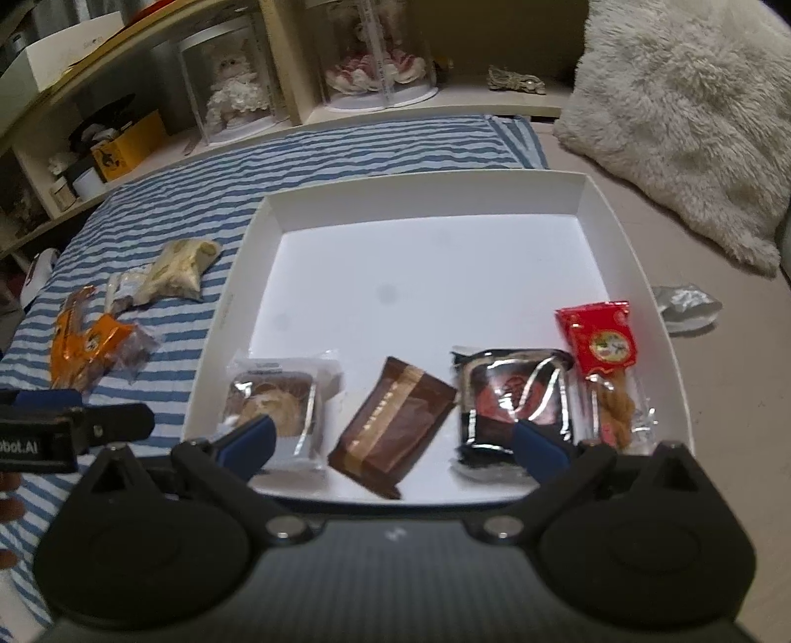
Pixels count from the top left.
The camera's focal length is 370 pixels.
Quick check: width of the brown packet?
About 51 mm
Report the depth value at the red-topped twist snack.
About 225 mm
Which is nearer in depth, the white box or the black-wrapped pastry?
The black-wrapped pastry
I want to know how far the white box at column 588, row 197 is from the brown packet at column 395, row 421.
About 271 mm
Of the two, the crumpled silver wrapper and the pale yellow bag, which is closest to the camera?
The crumpled silver wrapper
